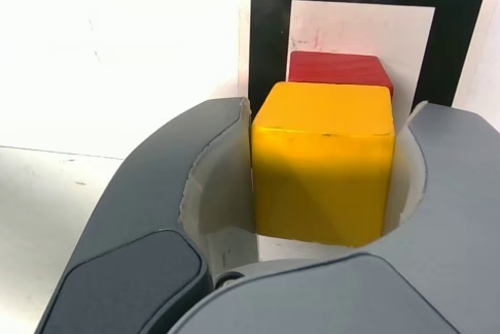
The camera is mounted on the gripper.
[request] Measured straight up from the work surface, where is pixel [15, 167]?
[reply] approx. 0 mm
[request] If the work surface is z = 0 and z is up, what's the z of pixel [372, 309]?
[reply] approx. 147 mm
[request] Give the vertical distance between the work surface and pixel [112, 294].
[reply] approx. 144 mm
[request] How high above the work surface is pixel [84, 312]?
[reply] approx. 147 mm
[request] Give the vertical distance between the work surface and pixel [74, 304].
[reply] approx. 146 mm
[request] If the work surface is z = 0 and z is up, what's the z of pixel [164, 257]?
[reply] approx. 137 mm
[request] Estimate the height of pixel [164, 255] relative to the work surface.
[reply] approx. 136 mm
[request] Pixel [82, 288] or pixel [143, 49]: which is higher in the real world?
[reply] pixel [82, 288]
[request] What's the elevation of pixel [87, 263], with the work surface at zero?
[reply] approx. 138 mm
